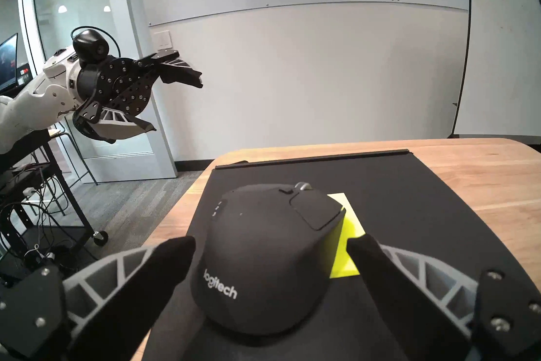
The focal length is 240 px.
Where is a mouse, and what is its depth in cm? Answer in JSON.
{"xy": [263, 270], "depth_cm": 9.7}
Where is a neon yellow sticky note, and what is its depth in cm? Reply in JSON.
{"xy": [352, 226], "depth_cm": 15.5}
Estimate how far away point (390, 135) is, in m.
1.875
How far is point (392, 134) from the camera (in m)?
1.867
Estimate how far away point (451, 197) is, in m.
0.167
